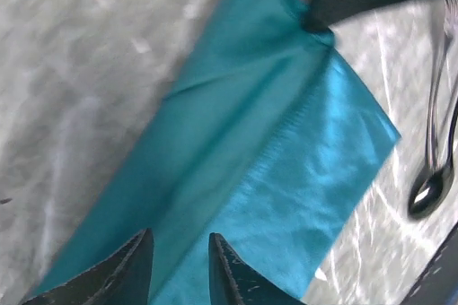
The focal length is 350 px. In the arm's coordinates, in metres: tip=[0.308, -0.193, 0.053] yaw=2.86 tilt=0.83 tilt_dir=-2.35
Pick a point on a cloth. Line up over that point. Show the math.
Cloth: at (268, 140)
Going straight down, the gripper lands at: (147, 220)
Error right in the image ≈ 0.070 m
Error up in the image ≈ 0.042 m
Image right, in the arm's axes = (cos(yaw), sin(yaw)) = (cos(2.86), sin(2.86)) = (-0.961, 0.278)
Image up, in the arm's axes = (-sin(yaw), cos(yaw)) = (-0.278, -0.961)
Move = error right * image right + error up * image up = 0.070 * (-0.961, 0.278) + 0.042 * (-0.278, -0.961) = (-0.079, -0.021) m
Target = tip + move = (0.308, -0.193) + (-0.079, -0.021) = (0.229, -0.214) m
Distance to move = sqrt((-0.079)^2 + (-0.021)^2) = 0.082 m
Lined up before moving (within 0.02 m)? 0.082 >= 0.02, so no
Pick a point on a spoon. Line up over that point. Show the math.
Spoon: at (433, 182)
Going straight down, the gripper lands at: (147, 220)
Error right in the image ≈ 0.252 m
Error up in the image ≈ 0.007 m
Image right, in the arm's axes = (cos(yaw), sin(yaw)) = (cos(2.86), sin(2.86)) = (-0.961, 0.278)
Image up, in the arm's axes = (-sin(yaw), cos(yaw)) = (-0.278, -0.961)
Move = error right * image right + error up * image up = 0.252 * (-0.961, 0.278) + 0.007 * (-0.278, -0.961) = (-0.244, 0.063) m
Target = tip + move = (0.308, -0.193) + (-0.244, 0.063) = (0.064, -0.130) m
Distance to move = sqrt((-0.244)^2 + 0.063^2) = 0.252 m
Lined up before moving (within 0.02 m)? 0.252 >= 0.02, so no
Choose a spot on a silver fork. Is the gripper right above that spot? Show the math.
Silver fork: at (453, 3)
Going straight down, the gripper lands at: (147, 220)
Error right in the image ≈ 0.245 m
Error up in the image ≈ 0.146 m
Image right, in the arm's axes = (cos(yaw), sin(yaw)) = (cos(2.86), sin(2.86)) = (-0.961, 0.278)
Image up, in the arm's axes = (-sin(yaw), cos(yaw)) = (-0.278, -0.961)
Move = error right * image right + error up * image up = 0.245 * (-0.961, 0.278) + 0.146 * (-0.278, -0.961) = (-0.276, -0.072) m
Target = tip + move = (0.308, -0.193) + (-0.276, -0.072) = (0.032, -0.265) m
Distance to move = sqrt((-0.276)^2 + (-0.072)^2) = 0.285 m
Lined up (within 0.02 m)? 0.285 >= 0.02, so no
